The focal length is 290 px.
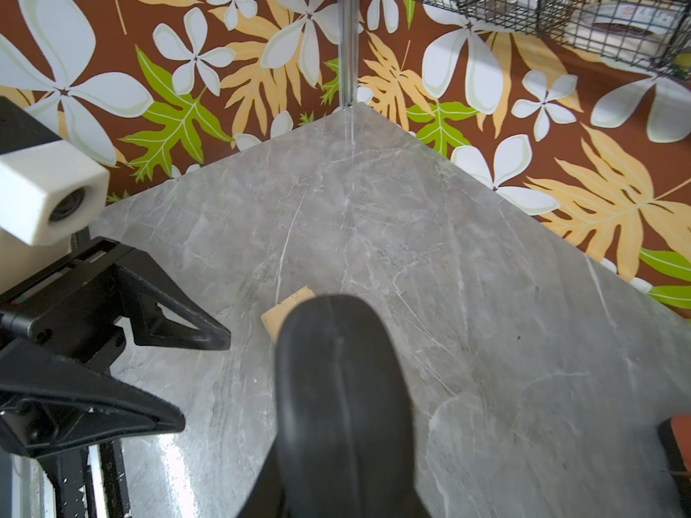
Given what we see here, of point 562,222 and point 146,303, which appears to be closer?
point 146,303

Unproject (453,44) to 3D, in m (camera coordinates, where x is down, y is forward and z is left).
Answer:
(-0.369, 0.546, -0.197)

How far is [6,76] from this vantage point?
1.394 feet

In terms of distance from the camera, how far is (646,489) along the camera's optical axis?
32.5 cm

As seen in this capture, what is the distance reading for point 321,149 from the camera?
0.684 m

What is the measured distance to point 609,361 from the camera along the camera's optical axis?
402mm

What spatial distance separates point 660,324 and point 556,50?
39.0 cm

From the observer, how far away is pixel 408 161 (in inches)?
25.75

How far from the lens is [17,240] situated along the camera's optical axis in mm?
117

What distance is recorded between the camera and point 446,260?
1.631ft

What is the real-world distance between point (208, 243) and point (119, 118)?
0.302 metres

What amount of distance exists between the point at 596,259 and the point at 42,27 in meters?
0.957

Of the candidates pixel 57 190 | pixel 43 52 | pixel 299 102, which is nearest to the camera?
pixel 57 190

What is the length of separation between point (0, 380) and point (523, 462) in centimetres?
43.9

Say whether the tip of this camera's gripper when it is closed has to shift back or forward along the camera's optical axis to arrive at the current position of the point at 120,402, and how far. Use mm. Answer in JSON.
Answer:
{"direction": "forward", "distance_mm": 33}

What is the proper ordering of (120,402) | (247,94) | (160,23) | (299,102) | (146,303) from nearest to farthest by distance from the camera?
1. (120,402)
2. (146,303)
3. (160,23)
4. (247,94)
5. (299,102)

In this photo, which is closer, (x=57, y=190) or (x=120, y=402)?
(x=57, y=190)

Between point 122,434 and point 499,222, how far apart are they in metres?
0.579

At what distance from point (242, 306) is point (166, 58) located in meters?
0.475

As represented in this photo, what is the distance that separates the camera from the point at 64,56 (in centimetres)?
45.2

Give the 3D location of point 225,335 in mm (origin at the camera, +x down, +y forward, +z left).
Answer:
(46, 185, 79)

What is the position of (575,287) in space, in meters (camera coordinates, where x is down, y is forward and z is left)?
(0.040, 0.466, -0.352)

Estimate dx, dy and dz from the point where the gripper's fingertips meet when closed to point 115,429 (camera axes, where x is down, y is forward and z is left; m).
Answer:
(0.030, 0.046, 0.113)

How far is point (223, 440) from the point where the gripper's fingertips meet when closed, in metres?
0.329

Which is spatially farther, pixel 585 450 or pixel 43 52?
pixel 43 52

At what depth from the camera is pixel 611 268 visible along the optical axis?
1.654 feet

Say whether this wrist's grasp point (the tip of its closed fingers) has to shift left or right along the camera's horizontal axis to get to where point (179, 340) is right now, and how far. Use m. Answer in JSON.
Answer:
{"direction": "left", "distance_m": 0.110}
